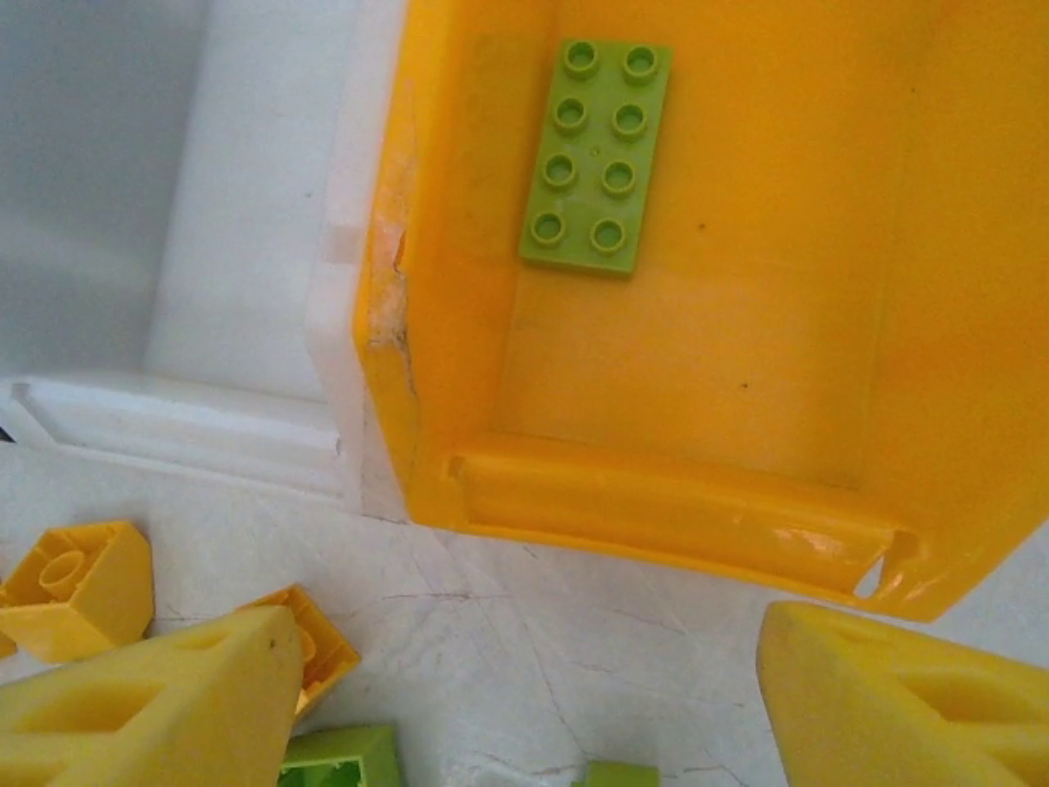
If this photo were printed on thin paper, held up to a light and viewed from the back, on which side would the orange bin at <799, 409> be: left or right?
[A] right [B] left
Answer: [B] left
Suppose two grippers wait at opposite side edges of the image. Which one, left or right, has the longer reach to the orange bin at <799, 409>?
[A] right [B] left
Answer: [B] left
